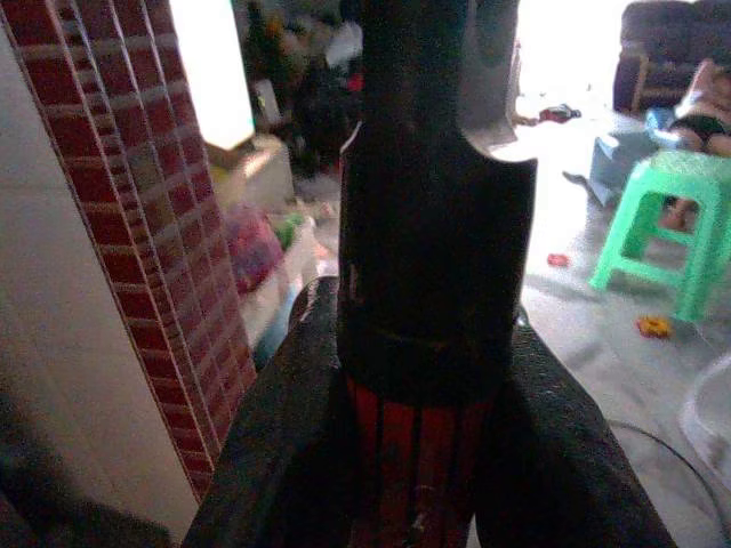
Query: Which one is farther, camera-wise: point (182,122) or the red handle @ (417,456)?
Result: point (182,122)
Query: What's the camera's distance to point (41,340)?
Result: 0.597m
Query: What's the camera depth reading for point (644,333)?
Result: 1.230m
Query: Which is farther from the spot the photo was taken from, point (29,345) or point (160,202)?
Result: point (29,345)
